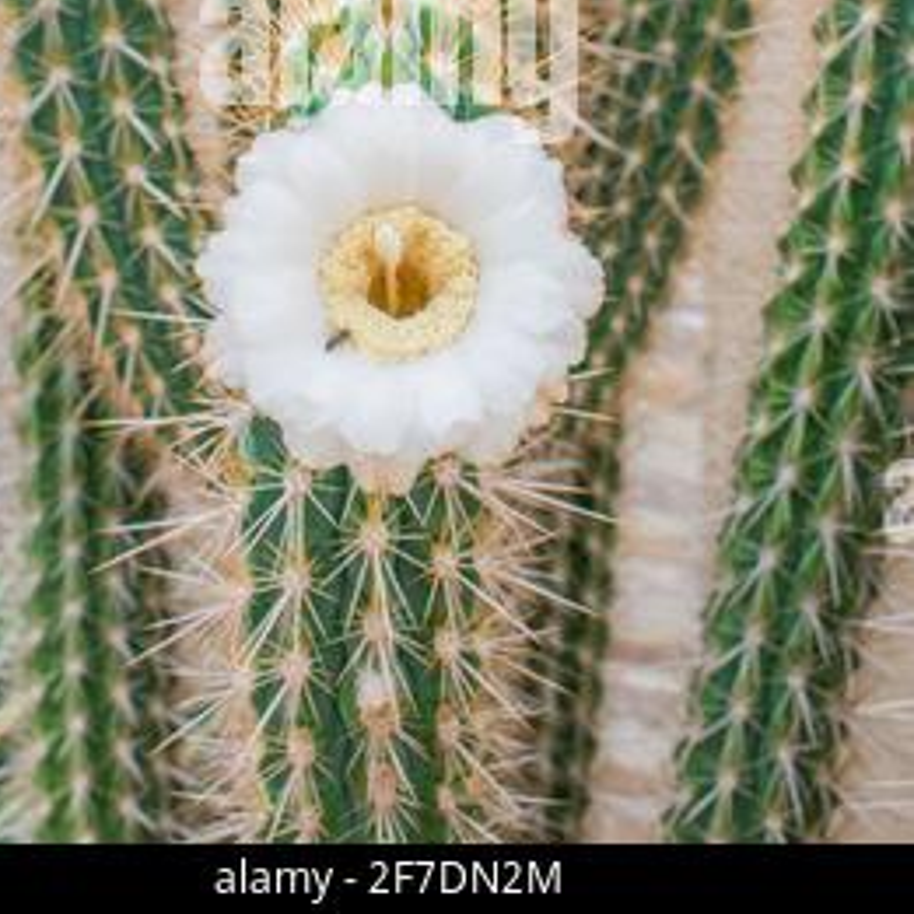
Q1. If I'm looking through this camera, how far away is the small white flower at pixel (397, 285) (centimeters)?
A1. Roughly 87.0 cm from the viewpoint.

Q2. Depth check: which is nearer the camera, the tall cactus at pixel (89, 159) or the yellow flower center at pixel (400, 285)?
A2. Pretty sure it's the yellow flower center.

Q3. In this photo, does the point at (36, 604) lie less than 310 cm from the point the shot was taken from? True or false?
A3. True.

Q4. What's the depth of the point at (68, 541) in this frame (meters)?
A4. I'd say 1.209 m.

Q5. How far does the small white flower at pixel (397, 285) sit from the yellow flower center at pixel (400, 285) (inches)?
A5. Around 0.1 in.

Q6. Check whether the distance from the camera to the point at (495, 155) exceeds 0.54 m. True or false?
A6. True.

